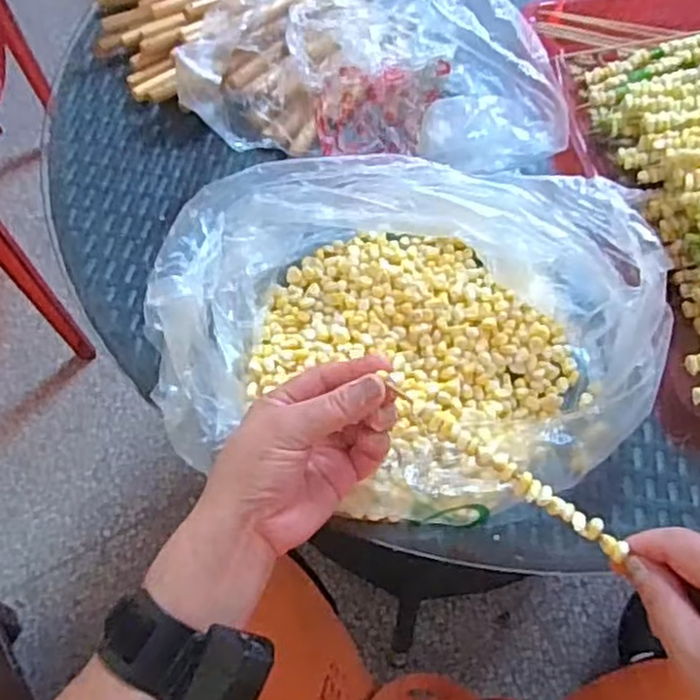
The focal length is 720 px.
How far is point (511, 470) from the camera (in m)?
0.37
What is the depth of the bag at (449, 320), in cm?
45.0
